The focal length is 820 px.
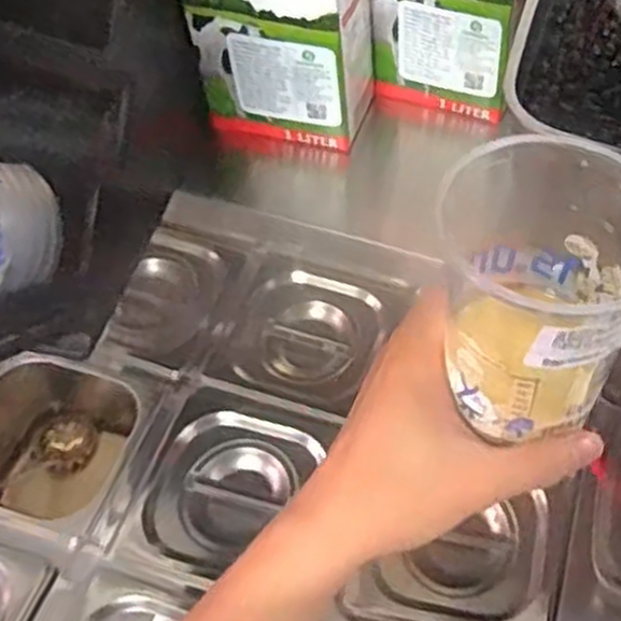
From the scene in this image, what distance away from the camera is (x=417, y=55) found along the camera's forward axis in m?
0.501

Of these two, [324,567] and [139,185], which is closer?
[324,567]

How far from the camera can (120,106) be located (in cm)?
43.6

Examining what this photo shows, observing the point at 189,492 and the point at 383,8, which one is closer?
the point at 383,8

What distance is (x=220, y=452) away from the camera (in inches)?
31.44

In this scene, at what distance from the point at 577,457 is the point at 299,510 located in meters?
0.124

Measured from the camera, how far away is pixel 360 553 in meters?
0.353

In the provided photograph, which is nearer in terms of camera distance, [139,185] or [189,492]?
[139,185]

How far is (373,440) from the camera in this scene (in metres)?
0.361

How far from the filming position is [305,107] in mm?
495

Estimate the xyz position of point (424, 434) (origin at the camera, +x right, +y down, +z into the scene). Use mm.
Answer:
(50, 52, 357)

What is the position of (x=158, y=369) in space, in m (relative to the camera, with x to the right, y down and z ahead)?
(-0.144, 0.055, 0.858)

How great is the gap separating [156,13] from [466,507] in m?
0.299

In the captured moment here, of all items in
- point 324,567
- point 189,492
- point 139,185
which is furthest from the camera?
point 189,492

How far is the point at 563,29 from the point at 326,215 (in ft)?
0.645

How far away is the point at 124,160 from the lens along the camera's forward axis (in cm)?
45.7

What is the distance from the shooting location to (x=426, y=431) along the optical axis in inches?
14.06

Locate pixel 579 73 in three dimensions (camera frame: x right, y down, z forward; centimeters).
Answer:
(15.7, -13.8, 44.8)

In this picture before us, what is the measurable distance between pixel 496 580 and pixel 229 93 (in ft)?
1.545

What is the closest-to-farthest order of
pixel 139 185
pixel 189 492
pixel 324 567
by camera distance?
pixel 324 567, pixel 139 185, pixel 189 492

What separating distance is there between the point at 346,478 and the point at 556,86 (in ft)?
0.810

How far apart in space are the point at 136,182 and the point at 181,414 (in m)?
0.401

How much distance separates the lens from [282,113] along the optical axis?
506 millimetres
